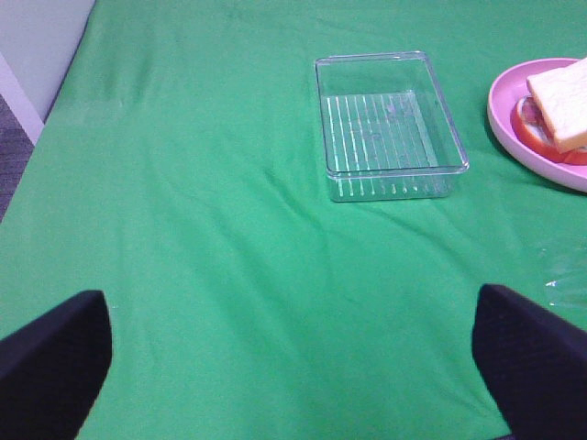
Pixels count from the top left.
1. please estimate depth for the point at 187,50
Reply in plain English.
Looks like 0.640 m.
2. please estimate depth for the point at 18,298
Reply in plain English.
Looks like 0.397 m.
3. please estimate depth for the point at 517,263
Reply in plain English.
Looks like 0.408 m.
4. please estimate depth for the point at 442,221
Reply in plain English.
Looks like 0.439 m.
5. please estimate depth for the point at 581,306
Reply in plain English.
Looks like 0.379 m.
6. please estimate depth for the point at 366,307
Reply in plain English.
Looks like 0.382 m.
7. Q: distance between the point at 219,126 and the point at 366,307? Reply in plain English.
approx 0.278 m
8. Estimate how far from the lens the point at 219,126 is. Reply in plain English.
Roughly 0.536 m.
